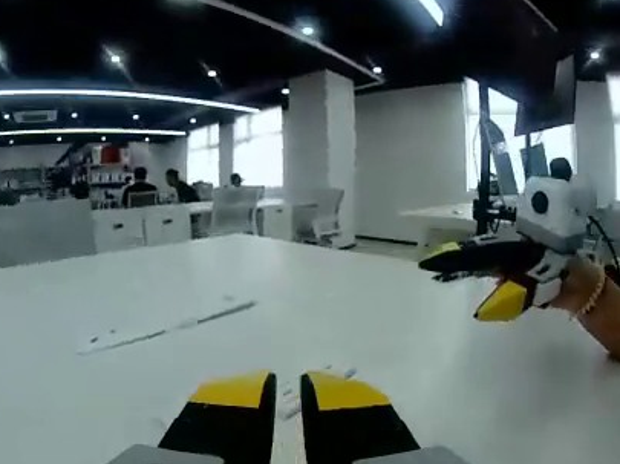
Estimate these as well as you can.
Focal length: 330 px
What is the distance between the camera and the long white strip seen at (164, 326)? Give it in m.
about 0.439 m
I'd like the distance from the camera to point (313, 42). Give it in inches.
about 139.5 in
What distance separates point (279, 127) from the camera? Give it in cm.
about 572.9 cm
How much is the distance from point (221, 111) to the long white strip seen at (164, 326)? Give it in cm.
about 602.7 cm
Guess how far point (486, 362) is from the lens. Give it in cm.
about 33.0 cm
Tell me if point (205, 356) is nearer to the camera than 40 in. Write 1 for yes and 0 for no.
1
